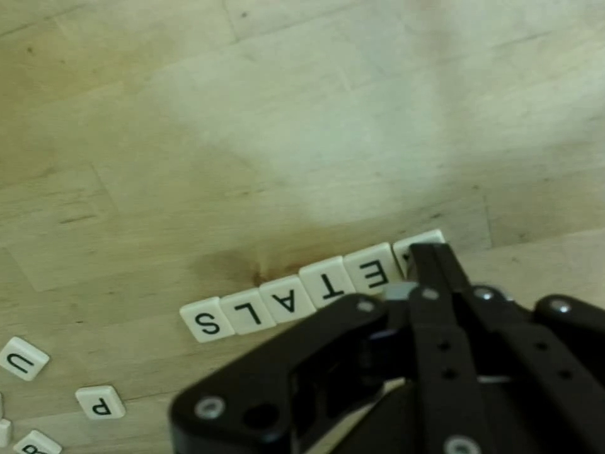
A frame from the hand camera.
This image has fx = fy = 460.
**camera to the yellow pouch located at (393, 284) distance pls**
not found

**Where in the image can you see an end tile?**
(421, 239)

